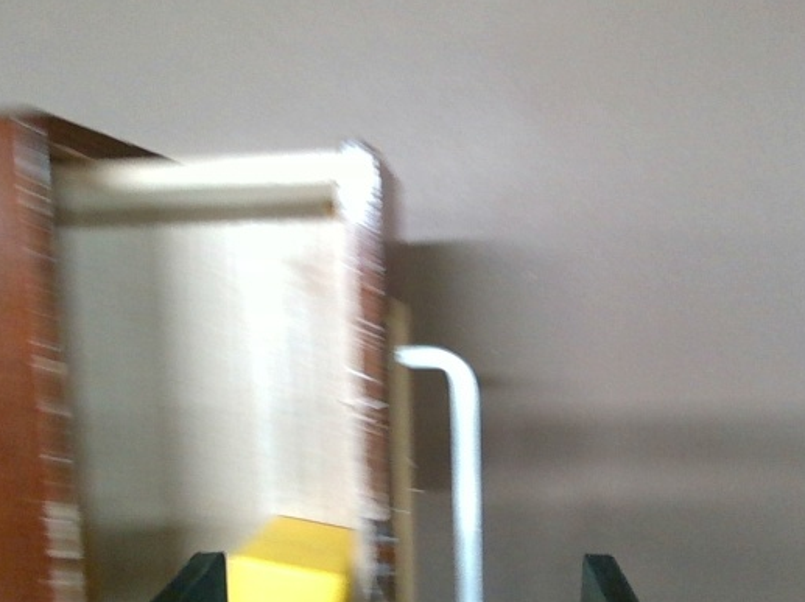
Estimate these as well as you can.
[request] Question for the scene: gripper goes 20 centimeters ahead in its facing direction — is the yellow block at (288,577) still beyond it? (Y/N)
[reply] N
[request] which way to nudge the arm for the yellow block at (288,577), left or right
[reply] Left
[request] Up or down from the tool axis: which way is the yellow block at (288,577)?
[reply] Down
